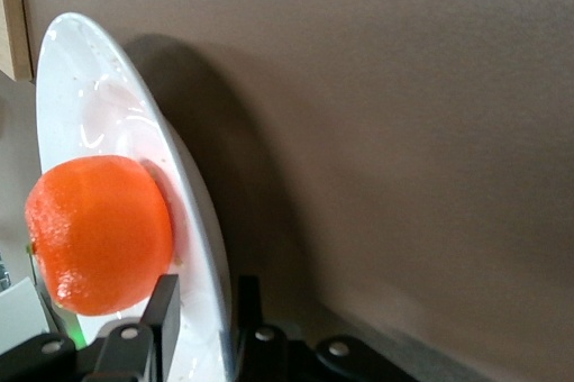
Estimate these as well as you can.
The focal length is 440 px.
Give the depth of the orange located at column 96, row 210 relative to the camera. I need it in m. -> 0.166 meters
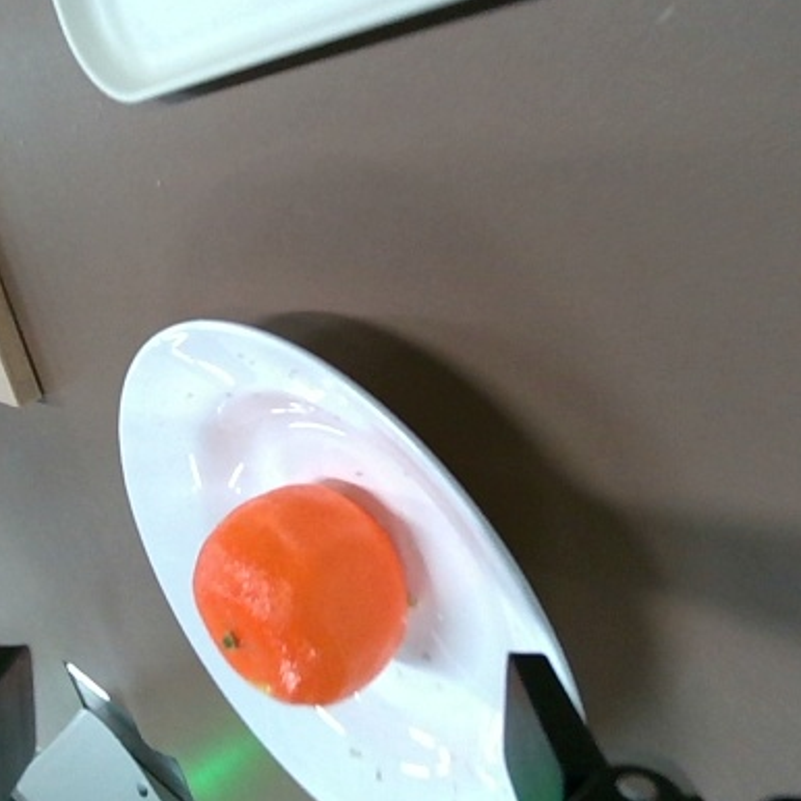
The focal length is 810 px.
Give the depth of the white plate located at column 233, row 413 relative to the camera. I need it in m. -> 0.294 meters
